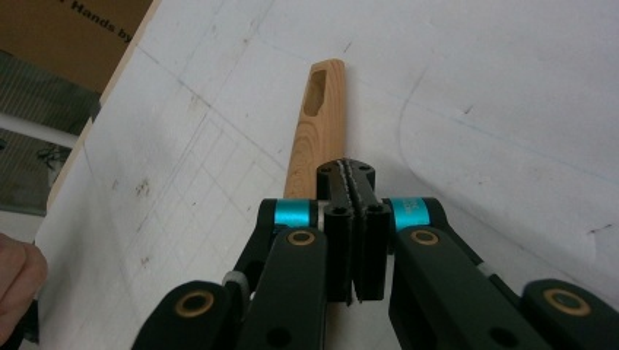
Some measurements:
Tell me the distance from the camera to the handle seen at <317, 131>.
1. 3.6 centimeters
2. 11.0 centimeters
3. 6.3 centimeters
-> 2.
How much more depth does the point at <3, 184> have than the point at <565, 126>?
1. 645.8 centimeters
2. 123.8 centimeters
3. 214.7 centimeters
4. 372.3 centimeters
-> 3.
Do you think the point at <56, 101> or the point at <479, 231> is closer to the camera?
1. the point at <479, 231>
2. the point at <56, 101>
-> 1.
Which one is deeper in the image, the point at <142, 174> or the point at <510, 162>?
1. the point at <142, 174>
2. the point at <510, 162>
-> 1.
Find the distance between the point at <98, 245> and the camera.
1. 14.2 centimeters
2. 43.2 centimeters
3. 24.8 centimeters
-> 3.
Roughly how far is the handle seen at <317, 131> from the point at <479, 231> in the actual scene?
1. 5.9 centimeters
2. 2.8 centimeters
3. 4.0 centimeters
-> 1.
